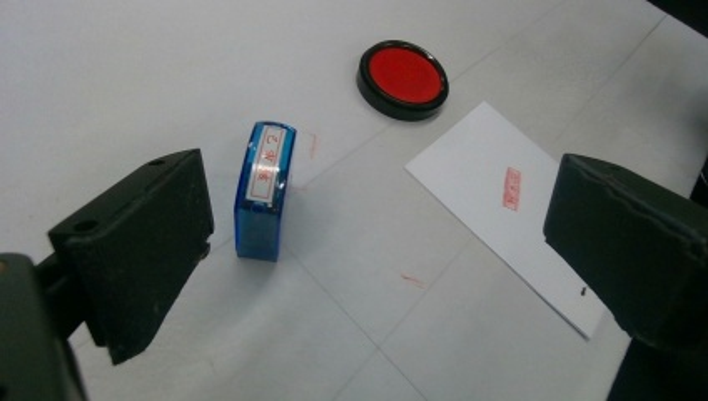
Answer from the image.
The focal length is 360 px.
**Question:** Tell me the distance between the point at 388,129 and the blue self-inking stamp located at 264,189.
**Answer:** approx. 12.8 cm

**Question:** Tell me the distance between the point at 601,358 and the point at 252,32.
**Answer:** approx. 31.0 cm

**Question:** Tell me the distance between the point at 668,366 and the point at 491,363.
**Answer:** approx. 12.2 cm

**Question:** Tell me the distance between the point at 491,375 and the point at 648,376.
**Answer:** approx. 10.7 cm

